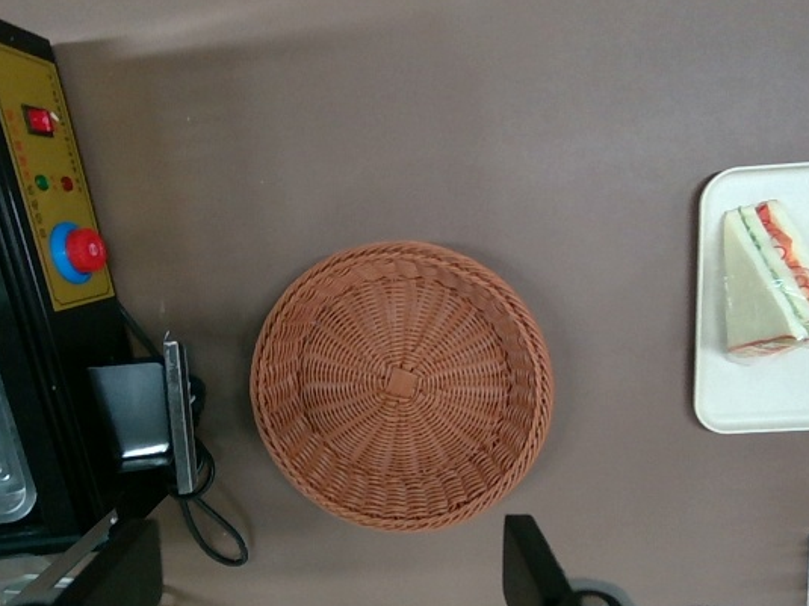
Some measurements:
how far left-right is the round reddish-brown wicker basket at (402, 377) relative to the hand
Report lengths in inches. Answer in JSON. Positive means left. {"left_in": -0.3}
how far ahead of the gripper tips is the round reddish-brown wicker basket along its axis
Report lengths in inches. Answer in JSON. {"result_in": 17.1}
